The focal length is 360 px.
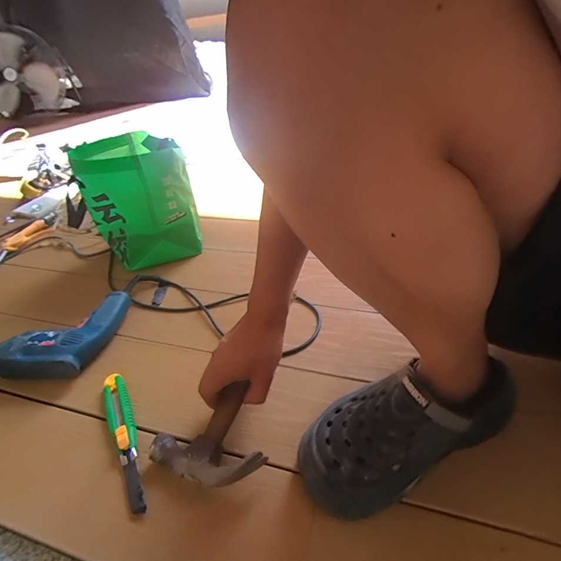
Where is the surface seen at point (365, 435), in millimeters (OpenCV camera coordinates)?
(93, 170, 399)

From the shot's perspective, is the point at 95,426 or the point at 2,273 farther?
the point at 2,273

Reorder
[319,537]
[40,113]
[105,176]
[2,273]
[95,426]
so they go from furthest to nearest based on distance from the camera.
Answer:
[40,113] > [2,273] > [105,176] > [95,426] > [319,537]

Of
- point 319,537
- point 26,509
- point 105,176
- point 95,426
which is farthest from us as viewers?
point 105,176

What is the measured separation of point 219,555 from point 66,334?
1.342 feet

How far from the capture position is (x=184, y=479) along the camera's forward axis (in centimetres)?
43.1

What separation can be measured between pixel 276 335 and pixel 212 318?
0.868 feet

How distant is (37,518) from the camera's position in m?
0.427

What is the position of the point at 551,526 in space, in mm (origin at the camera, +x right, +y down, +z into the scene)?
(273, 247, 366)

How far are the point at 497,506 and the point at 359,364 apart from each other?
233mm

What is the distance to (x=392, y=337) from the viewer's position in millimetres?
594

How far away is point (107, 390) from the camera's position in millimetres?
553

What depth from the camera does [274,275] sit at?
1.498ft

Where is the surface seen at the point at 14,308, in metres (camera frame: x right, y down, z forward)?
(-0.559, 0.059, 0.765)

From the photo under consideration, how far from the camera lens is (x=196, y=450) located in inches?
17.04

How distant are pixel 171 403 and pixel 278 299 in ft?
0.805

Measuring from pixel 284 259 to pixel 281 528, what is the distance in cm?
30.3

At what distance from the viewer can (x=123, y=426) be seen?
496mm

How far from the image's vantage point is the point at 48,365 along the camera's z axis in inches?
22.35

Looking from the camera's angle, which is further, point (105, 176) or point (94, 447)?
point (105, 176)

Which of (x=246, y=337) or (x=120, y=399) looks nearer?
(x=246, y=337)

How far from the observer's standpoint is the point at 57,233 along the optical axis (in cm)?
98.9

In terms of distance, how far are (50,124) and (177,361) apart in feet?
6.701
